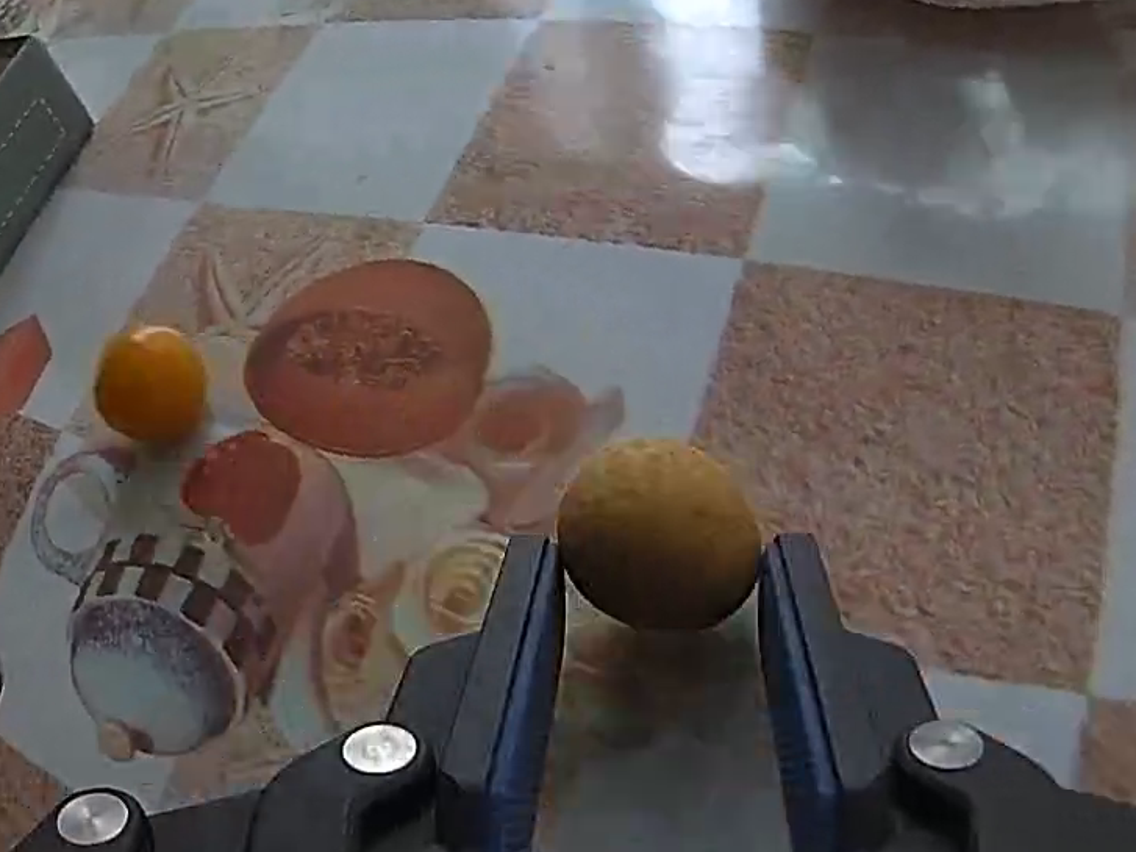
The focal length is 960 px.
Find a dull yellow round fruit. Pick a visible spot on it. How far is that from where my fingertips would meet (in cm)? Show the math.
Where the fingertips would meet: at (663, 591), depth ≈ 12.9 cm
Dull yellow round fruit: at (658, 530), depth ≈ 11.4 cm
Forward = object depth − fingertip depth = 11.4 − 12.9 = -1.5 cm
Right of the fingertips ≈ -0.1 cm
Down from the fingertips ≈ -1.2 cm
Total distance = √(forward² + right² + down²) = √((-1.5)² + (-0.1)² + (-1.2)²) = 1.9 cm
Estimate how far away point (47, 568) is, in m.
0.161
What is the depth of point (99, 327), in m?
0.194
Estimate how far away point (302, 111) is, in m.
0.221
